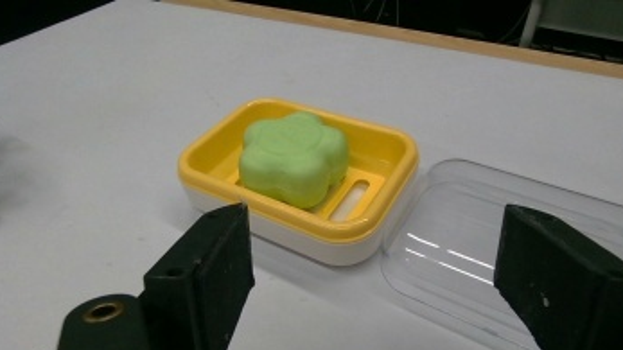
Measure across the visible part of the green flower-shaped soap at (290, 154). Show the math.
True span ≈ 6.1 cm
Endpoints: (245, 138), (343, 174)
Span in pixels = √((343 − 245)² + (174 − 138)²) = 104 px
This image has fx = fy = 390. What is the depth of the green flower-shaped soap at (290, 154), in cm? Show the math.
Depth = focal length × true span ÷ span in pixels = 390 × 6.1 ÷ 104 = 22.9 cm
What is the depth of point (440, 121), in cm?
30.7
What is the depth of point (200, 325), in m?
0.069
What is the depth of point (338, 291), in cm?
20.5
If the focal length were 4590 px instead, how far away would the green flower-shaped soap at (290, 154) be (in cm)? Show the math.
Depth = focal length × true span ÷ span in pixels = 4590 × 6.1 ÷ 104 = 269.2 cm
